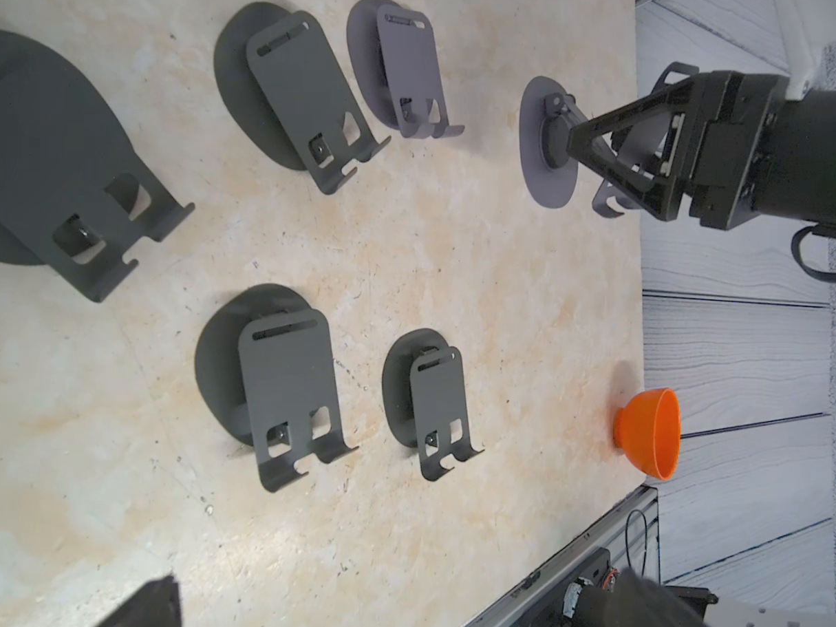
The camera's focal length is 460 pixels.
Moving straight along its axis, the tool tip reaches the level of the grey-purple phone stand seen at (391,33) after 299 mm.
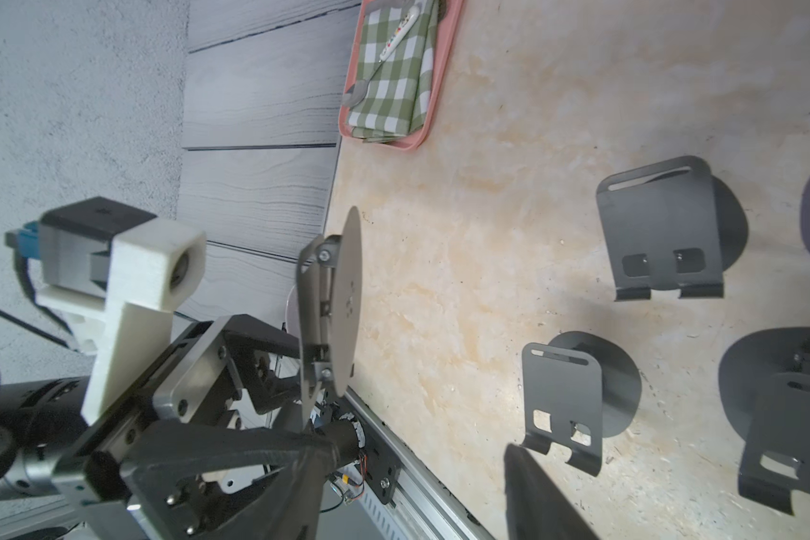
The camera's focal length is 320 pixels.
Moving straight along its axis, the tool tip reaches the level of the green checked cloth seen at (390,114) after 436 mm.
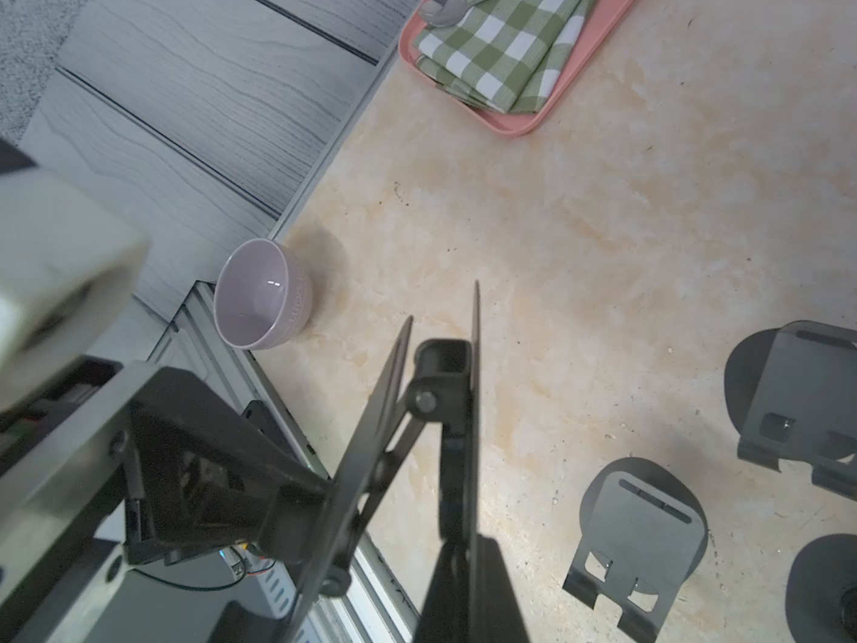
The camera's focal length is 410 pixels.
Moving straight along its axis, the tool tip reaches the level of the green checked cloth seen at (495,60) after 399 mm.
